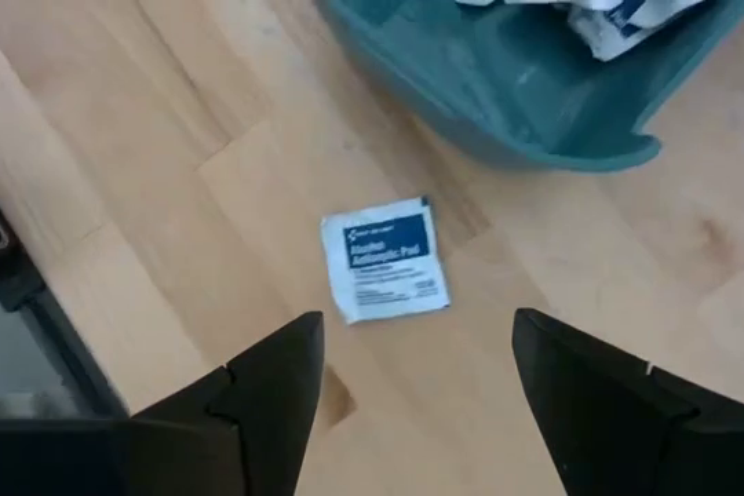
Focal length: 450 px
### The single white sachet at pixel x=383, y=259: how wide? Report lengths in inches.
Looks like 1.8 inches.

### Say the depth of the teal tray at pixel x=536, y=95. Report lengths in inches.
Looks like 7.3 inches.

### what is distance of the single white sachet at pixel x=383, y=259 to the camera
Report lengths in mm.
Roughly 187 millimetres.

